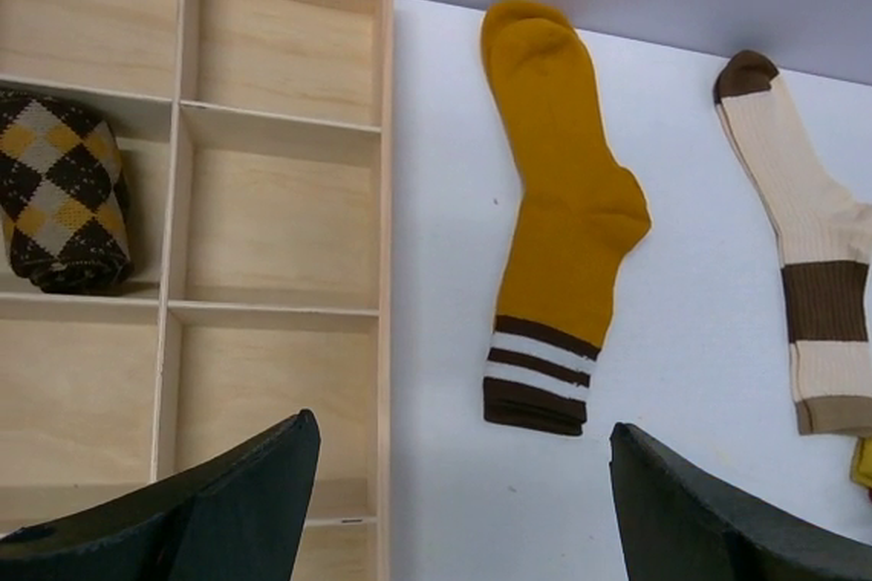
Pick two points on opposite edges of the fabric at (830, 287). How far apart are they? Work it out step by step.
Real size ≈ 31.0 cm
Edge pixels: (774, 65), (868, 434)
Size in the image = √((868 − 774)² + (434 − 65)²) = 381 px
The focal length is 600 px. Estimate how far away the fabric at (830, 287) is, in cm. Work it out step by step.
Depth = focal length × real size / size in the image = 600 × 31.0 / 381 = 48.8 cm
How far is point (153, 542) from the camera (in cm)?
7.7
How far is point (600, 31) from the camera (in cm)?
46.0
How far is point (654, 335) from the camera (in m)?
0.436
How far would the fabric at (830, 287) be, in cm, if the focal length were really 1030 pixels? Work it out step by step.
Depth = focal length × real size / size in the image = 1030 × 31.0 / 381 = 83.8 cm
